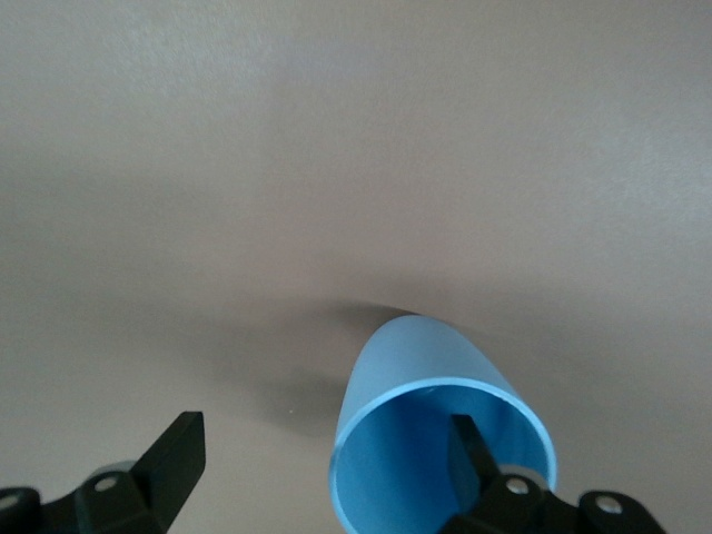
L/R of the cup @ 417,368 w.r.t. gripper	right
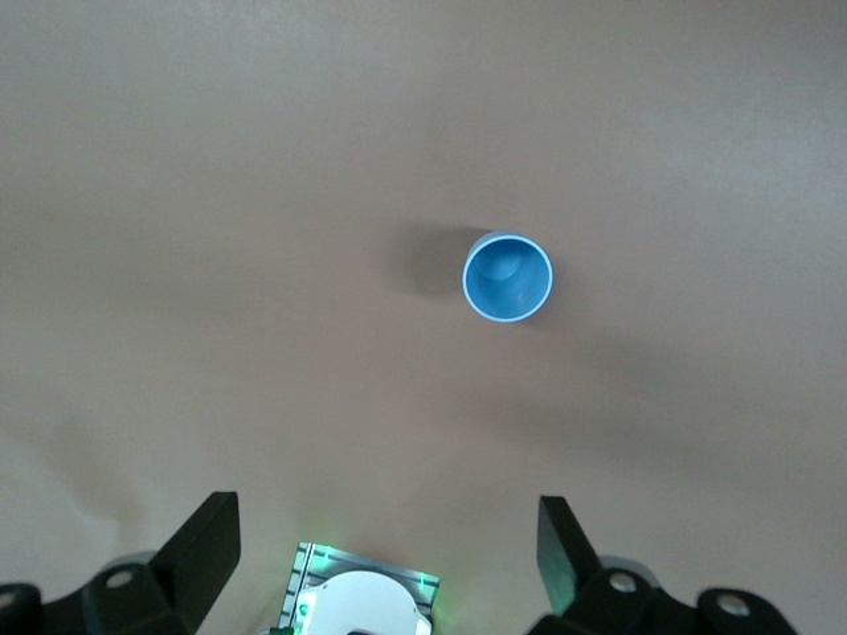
L/R of the cup @ 507,278 w.r.t. gripper	right
